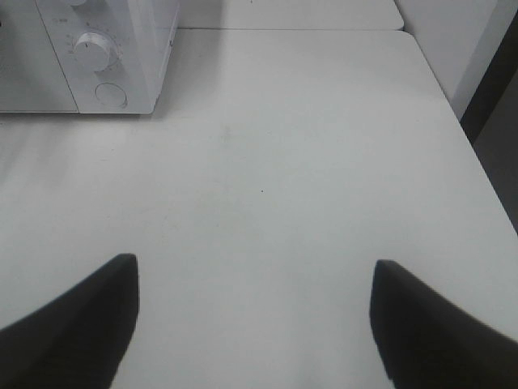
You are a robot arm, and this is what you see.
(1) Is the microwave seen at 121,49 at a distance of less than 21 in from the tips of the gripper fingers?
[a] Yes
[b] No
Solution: a
